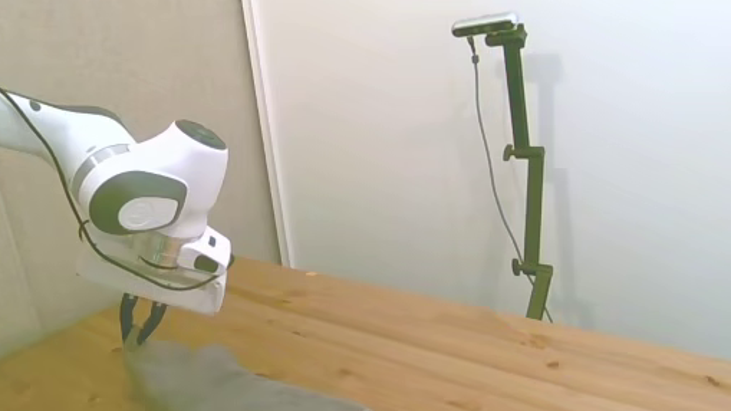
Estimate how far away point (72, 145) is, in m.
0.64
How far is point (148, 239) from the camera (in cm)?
70.0
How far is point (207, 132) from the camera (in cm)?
68.5
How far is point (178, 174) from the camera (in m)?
0.65
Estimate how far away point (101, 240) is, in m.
0.72
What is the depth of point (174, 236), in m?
0.69
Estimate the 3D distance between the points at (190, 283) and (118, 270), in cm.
9.5
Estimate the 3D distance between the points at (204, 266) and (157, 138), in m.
0.18
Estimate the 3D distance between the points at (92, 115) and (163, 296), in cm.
25.8
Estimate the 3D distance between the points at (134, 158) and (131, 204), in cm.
5.1
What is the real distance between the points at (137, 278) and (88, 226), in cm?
9.3
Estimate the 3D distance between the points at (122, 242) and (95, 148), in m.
0.15
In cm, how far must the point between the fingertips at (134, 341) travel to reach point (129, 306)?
7.1
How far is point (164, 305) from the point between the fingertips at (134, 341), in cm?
9.0
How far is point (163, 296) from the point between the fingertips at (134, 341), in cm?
10.8
